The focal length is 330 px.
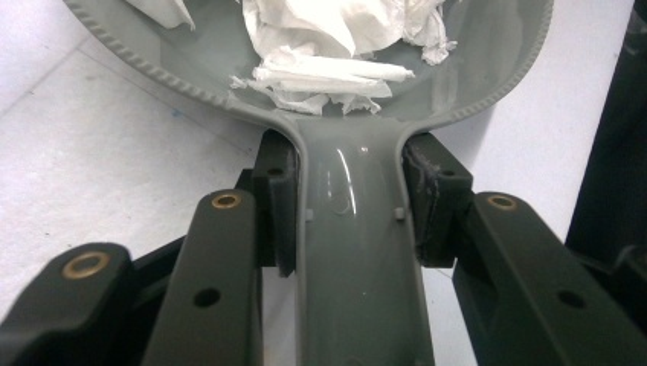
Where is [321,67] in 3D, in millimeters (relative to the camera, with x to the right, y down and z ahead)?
(-1, -38, 108)

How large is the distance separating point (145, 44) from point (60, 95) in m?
0.041

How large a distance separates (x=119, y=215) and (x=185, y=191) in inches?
0.82

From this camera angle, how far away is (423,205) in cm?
8.3

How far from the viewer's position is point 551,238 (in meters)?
0.065

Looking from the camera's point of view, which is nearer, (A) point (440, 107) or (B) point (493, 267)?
(B) point (493, 267)

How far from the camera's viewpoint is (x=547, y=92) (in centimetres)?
15.6

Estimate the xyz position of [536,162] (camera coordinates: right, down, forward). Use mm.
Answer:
(92, -9, 143)

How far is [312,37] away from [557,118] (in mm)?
121

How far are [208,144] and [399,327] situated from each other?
0.277 ft

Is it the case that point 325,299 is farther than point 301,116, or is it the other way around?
point 301,116

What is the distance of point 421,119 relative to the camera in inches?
3.95

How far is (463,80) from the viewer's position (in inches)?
4.76

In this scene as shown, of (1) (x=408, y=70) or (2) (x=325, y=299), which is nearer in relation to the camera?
(2) (x=325, y=299)

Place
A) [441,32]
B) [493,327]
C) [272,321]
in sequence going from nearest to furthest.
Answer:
[493,327]
[272,321]
[441,32]

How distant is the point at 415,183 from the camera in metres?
0.088

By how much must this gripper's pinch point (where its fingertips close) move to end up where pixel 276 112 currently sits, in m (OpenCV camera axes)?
(-0.020, -0.019, 0.002)

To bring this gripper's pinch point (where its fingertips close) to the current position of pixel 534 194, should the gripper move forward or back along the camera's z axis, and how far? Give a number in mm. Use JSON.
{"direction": "forward", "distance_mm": 30}

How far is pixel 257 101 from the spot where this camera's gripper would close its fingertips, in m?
0.035

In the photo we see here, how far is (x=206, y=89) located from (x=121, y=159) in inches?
1.69

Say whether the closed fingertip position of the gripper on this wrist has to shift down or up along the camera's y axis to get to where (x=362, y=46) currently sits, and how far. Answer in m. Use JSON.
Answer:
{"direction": "up", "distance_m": 0.045}

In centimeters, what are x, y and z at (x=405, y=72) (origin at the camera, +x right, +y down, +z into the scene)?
(2.8, -3.8, 11.5)

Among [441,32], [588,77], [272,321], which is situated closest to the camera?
[272,321]

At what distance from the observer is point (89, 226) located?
0.332 feet

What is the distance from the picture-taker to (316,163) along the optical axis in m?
0.096

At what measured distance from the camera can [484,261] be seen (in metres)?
0.067

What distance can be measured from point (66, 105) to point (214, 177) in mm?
55
